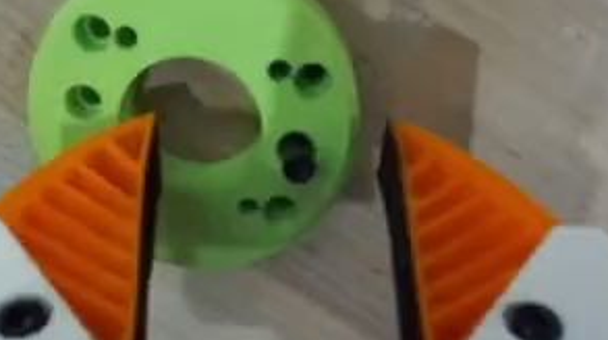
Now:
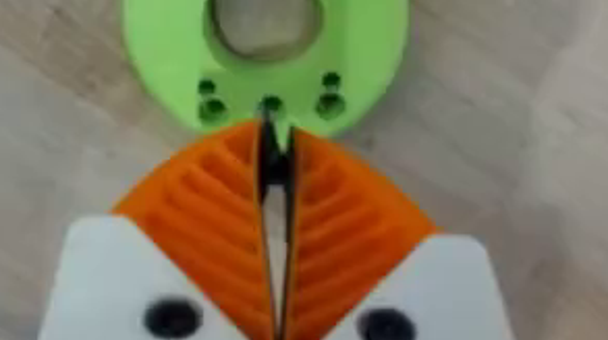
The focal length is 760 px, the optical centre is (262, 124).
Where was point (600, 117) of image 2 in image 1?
out of view
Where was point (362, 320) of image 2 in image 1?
on the gripper
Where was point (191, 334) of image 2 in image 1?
on the gripper
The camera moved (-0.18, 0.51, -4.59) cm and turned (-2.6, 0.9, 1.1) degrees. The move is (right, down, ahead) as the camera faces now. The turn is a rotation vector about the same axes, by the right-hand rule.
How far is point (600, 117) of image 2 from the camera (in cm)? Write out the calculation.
In image 1: out of view, so can't triangulate
Depth ≈ 27.7 cm
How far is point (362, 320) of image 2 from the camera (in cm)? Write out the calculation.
In image 1: it moves with the camera, so can't triangulate
Depth ≈ 14.3 cm
